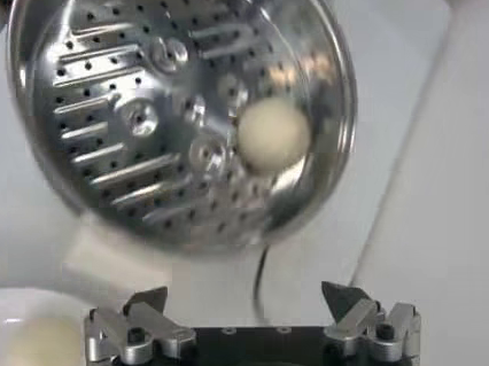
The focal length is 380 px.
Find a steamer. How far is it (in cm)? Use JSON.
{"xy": [183, 103], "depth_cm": 37.4}
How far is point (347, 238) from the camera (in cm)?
59.9
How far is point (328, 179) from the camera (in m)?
0.342
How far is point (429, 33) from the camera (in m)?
0.711
